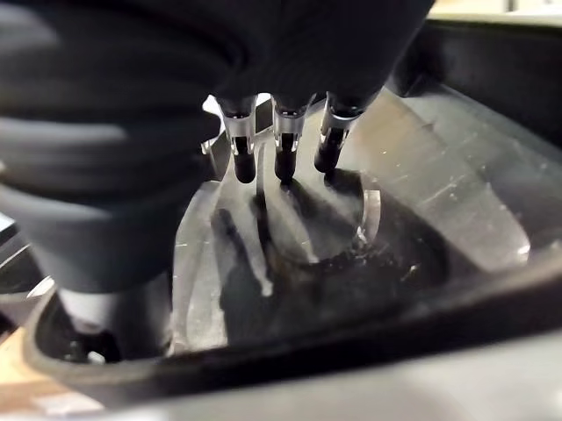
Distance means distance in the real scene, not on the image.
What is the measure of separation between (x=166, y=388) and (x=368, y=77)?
9.9cm

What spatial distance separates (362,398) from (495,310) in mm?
44

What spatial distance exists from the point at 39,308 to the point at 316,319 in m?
0.09

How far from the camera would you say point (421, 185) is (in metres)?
0.12

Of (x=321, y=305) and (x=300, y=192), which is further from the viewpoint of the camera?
(x=300, y=192)

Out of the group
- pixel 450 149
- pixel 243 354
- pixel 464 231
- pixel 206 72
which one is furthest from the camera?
pixel 450 149

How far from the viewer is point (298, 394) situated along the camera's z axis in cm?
8.0

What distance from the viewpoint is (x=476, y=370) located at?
77 millimetres

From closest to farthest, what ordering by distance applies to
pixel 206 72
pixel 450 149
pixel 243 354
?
pixel 206 72 → pixel 243 354 → pixel 450 149

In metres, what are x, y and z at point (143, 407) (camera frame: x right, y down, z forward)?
(-0.033, 0.049, 0.074)

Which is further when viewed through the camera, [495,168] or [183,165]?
[495,168]

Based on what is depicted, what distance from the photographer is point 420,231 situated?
10.6 cm

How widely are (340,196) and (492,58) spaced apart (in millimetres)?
84

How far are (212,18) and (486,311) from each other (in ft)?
0.31

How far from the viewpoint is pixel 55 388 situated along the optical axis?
0.09 m

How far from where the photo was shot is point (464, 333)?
7.8 centimetres

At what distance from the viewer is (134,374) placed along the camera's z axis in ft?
0.23

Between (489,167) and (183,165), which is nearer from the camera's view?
(183,165)

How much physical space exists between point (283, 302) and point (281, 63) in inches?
3.24

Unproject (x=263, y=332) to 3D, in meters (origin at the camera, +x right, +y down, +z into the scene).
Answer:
(-0.001, 0.041, 0.106)

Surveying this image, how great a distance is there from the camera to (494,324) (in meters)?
0.08

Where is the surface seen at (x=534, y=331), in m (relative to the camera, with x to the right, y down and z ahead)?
(0.073, 0.029, 0.075)

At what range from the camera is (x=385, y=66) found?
0.07 metres
